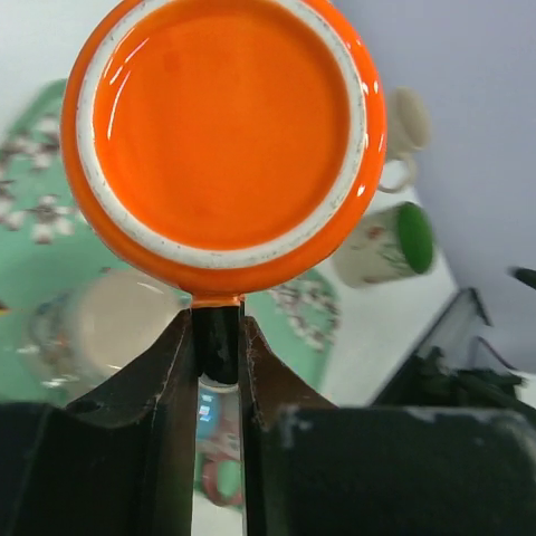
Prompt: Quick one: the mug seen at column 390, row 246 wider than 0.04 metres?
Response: yes

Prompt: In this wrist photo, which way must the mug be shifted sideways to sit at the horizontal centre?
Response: left

